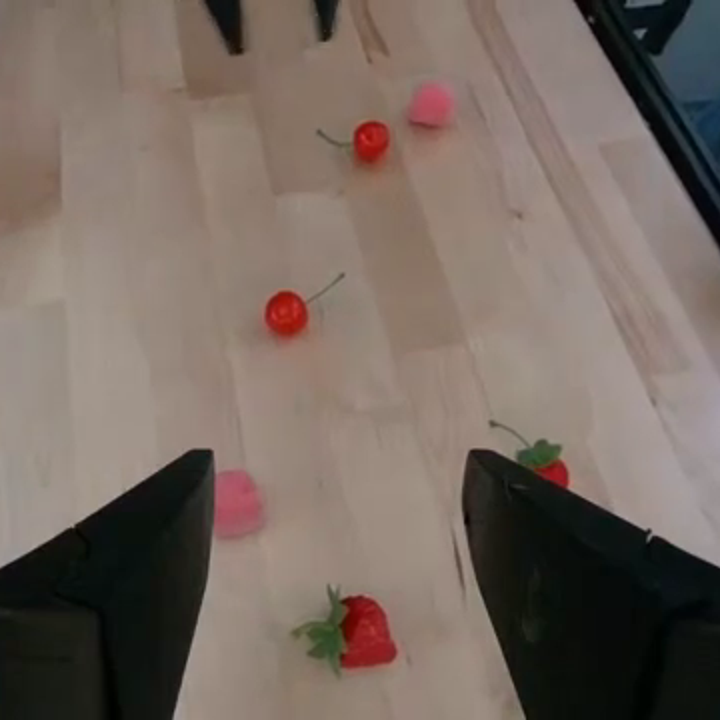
**If the image is turned a quarter turn clockwise, does the strawberry at (361, 629) end up lower or higher than the pink berry? Format: JSON**
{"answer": "lower"}

**Knock the strawberry at (361, 629) into the pink berry: which way does the pink berry go on camera, right or left? Format: JSON**
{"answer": "left"}

